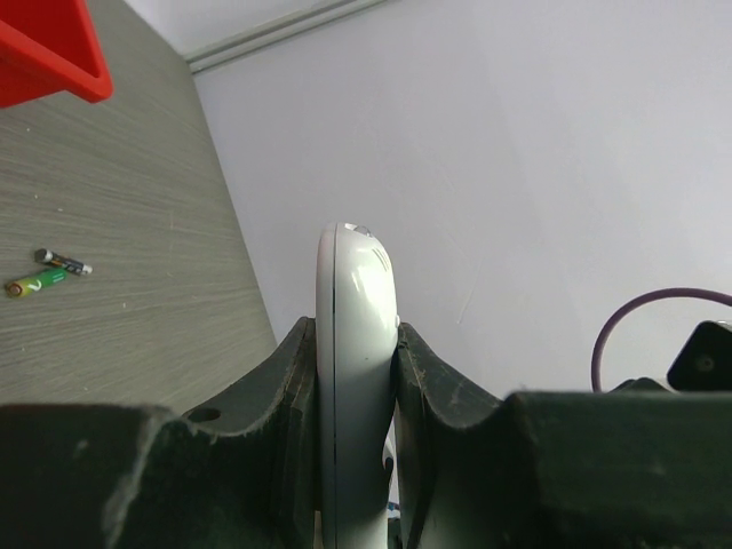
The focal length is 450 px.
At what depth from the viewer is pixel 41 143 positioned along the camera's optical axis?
348mm

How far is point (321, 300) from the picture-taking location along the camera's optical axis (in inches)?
4.04

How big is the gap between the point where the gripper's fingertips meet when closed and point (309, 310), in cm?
64.3

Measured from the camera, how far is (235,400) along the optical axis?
8.2cm

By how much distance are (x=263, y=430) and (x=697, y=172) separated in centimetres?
90.2

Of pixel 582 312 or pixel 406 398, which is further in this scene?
pixel 582 312

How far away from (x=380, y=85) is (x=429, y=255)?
1.022ft

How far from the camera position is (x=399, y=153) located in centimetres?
77.9

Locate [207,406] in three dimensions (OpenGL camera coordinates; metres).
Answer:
(-0.028, -0.023, -0.079)

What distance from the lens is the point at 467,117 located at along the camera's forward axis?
0.772 metres

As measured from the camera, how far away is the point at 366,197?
78.2 cm

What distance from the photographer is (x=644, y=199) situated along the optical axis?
74.3 cm

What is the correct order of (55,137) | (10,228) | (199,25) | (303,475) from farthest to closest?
(199,25)
(55,137)
(10,228)
(303,475)

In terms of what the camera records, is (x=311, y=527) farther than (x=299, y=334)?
No

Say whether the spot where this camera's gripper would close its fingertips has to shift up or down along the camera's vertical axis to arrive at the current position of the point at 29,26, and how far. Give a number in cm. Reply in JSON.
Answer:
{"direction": "up", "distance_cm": 19.3}

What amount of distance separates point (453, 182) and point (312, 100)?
11.36 inches

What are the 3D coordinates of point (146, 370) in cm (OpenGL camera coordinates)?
(-19.0, -8.0, -38.5)

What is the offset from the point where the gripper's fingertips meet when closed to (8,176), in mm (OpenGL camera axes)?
(-244, 87, -157)

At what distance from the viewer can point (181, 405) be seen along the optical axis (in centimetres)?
41.8

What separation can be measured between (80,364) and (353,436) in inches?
11.51

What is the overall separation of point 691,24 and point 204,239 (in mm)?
861

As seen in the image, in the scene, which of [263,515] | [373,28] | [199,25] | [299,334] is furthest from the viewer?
[373,28]

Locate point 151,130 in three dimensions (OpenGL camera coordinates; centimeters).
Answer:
(-26.6, 18.0, -55.0)

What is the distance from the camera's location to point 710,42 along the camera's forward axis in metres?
0.743

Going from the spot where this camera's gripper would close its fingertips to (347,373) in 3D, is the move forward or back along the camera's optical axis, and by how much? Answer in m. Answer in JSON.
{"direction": "back", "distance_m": 0.049}

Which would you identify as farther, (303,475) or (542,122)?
(542,122)

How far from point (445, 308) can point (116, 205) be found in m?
0.521
